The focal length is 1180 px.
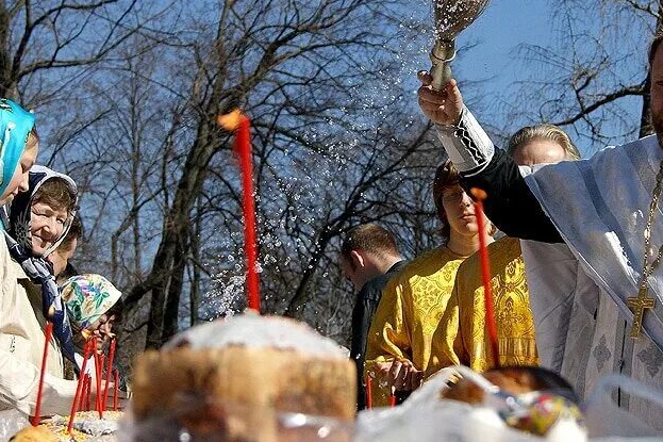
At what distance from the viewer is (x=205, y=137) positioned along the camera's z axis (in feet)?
45.5

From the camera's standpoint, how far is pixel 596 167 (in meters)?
3.67

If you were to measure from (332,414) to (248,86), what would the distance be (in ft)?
41.4

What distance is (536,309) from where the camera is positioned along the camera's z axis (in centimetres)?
362

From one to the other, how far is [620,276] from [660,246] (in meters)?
0.14

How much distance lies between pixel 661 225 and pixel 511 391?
6.59 feet

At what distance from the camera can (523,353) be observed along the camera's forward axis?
14.1 ft

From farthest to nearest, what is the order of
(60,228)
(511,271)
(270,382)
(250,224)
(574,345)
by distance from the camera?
(60,228)
(511,271)
(574,345)
(250,224)
(270,382)

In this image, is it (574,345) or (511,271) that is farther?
(511,271)

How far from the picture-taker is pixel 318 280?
13.7 meters

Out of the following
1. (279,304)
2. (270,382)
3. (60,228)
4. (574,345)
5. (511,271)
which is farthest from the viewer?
(279,304)

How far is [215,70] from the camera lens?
44.9ft

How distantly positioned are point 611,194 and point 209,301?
10851 millimetres

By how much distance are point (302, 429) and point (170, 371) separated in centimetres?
15

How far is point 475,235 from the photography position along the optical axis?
15.8ft

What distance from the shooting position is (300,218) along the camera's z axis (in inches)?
499

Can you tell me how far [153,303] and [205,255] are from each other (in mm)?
827

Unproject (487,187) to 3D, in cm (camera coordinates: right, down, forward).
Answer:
(48, -10, 362)

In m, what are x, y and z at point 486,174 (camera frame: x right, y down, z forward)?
(0.47, -0.14, 3.61)

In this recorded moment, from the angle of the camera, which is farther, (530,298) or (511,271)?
(511,271)

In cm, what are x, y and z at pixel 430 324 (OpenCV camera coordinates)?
(39, 41, 472)

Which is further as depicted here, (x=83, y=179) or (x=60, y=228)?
(x=83, y=179)

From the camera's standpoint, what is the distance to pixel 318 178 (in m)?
13.2
